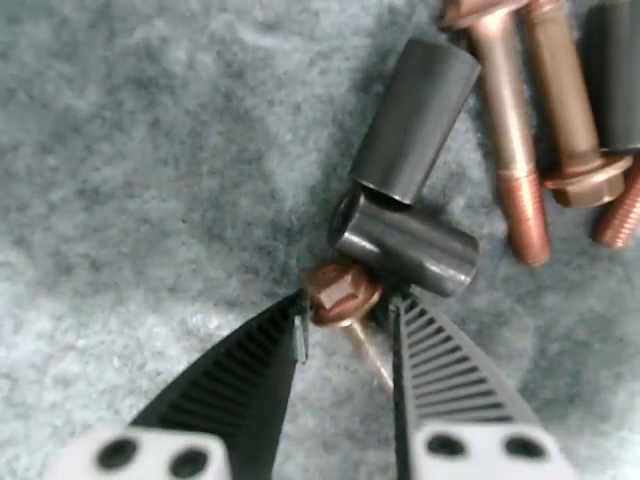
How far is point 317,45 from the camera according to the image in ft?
0.343

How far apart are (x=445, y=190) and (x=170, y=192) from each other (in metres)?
0.069

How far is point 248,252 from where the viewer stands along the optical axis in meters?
0.115

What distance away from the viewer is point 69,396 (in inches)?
4.70

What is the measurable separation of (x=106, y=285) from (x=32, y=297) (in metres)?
0.018

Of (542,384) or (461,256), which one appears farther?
(542,384)

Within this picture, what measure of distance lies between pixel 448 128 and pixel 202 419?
0.080m

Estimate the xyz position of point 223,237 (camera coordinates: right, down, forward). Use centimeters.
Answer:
(-2.4, -0.1, 11.4)

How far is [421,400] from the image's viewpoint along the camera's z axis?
8.5cm

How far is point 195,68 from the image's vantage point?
10.3 cm

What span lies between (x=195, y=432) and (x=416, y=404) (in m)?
0.041

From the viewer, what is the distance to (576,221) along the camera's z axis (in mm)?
124

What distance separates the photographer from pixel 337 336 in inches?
4.93

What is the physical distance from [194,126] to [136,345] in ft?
0.192

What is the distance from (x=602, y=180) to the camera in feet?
0.353

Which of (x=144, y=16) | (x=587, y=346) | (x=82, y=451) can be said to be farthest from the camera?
(x=587, y=346)

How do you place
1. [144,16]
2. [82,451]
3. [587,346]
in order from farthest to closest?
[587,346], [144,16], [82,451]

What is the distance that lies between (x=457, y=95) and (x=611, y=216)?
0.057 meters

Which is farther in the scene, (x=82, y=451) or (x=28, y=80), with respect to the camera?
(x=28, y=80)

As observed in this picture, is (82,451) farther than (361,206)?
No

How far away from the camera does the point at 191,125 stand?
4.17 inches

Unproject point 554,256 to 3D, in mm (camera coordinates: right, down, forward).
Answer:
(65, 4, 125)

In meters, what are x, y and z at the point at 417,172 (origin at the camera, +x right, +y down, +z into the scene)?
(0.022, -0.016, 0.103)
